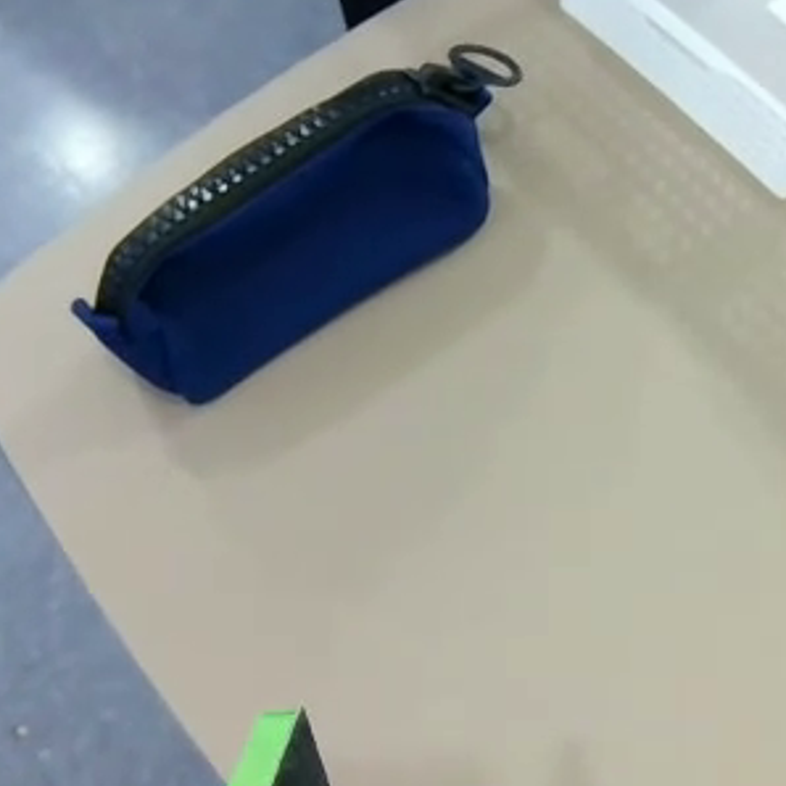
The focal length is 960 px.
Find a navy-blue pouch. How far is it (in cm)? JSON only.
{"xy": [362, 188], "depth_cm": 45.4}
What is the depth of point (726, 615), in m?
0.447
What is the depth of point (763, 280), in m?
0.505
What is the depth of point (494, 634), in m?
0.444
